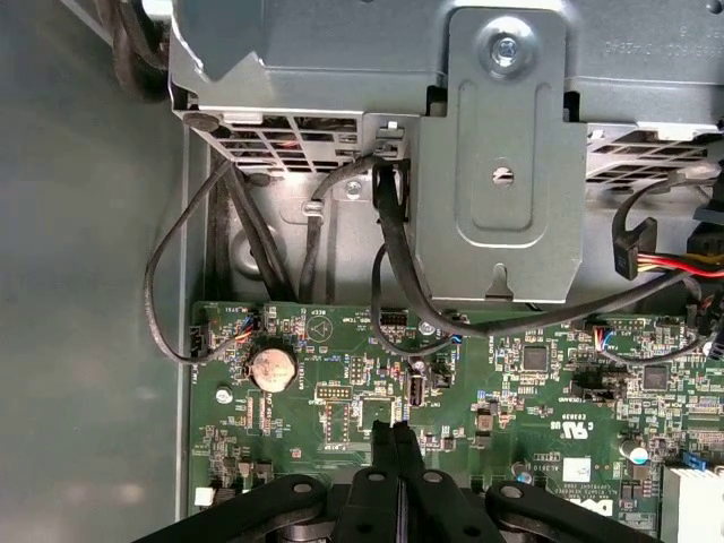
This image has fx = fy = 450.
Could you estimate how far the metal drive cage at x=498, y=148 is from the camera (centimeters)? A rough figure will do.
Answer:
13 centimeters
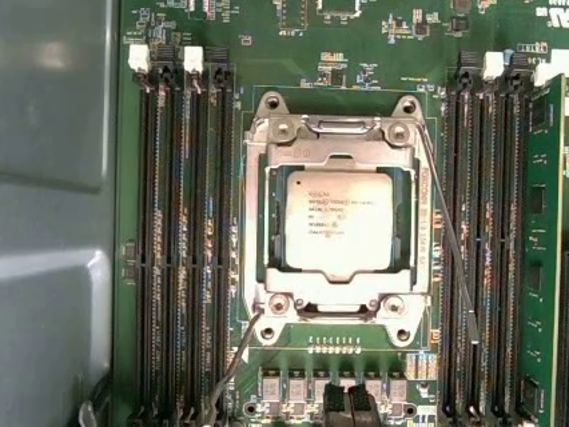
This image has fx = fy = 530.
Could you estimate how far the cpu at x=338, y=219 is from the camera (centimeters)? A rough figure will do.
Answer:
21 centimeters
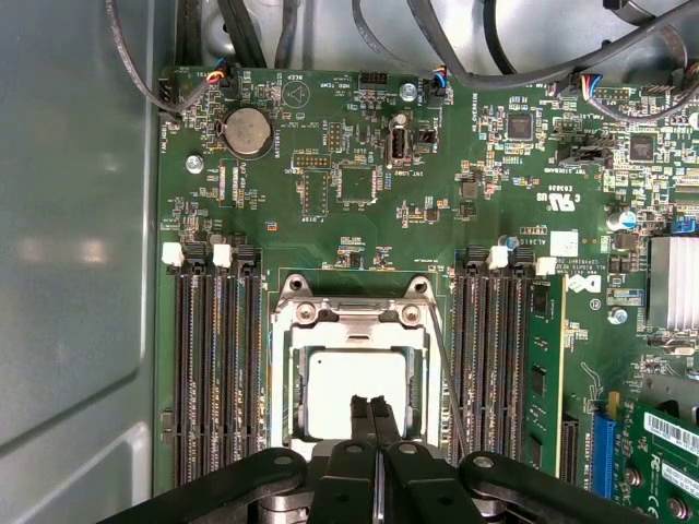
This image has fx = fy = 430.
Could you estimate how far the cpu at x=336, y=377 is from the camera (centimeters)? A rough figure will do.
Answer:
19 centimeters
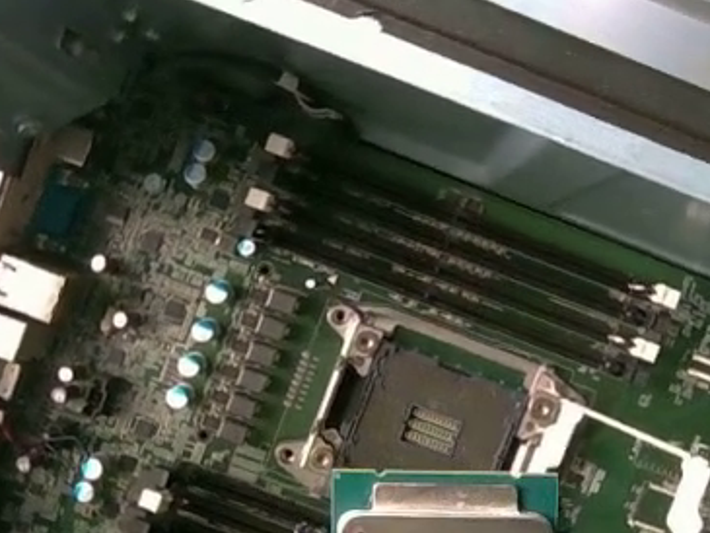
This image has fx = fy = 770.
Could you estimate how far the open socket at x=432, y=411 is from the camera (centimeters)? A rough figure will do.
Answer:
29 centimeters
